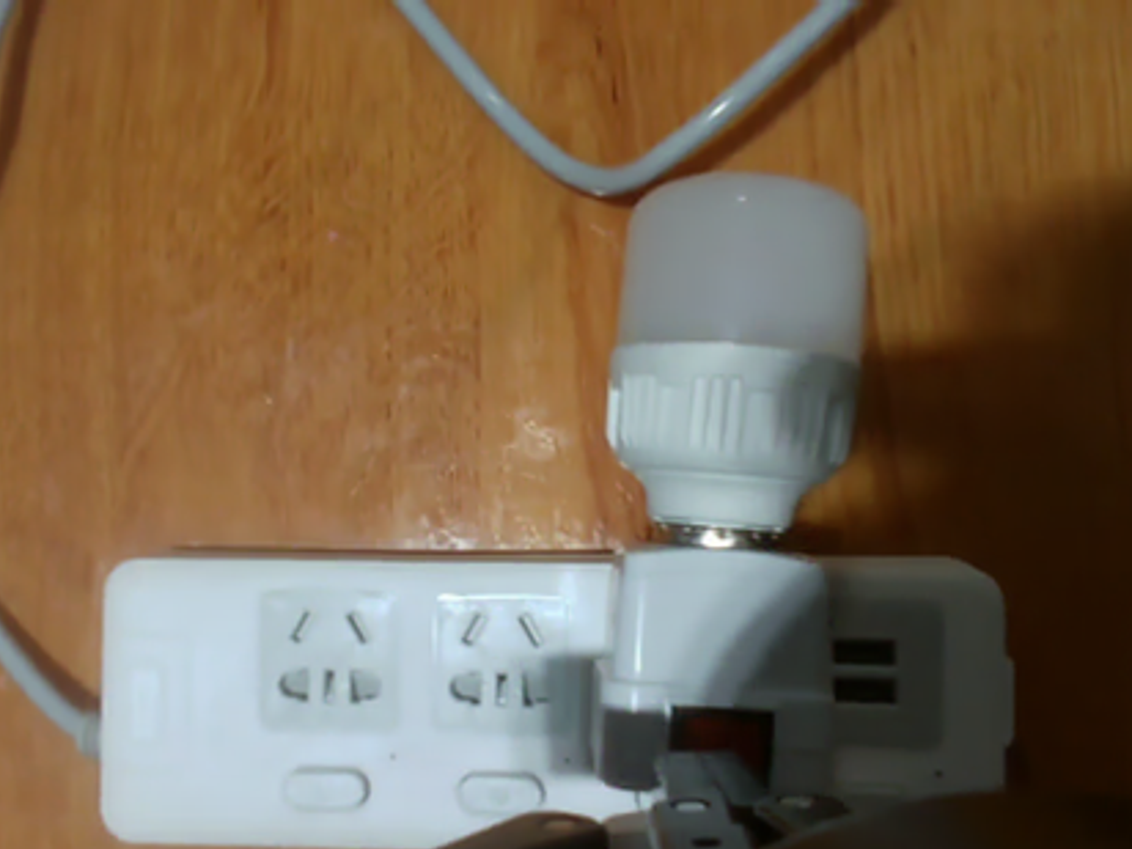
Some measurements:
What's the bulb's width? 4.5 cm
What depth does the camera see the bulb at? 22.8 cm
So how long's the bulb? 6.5 cm
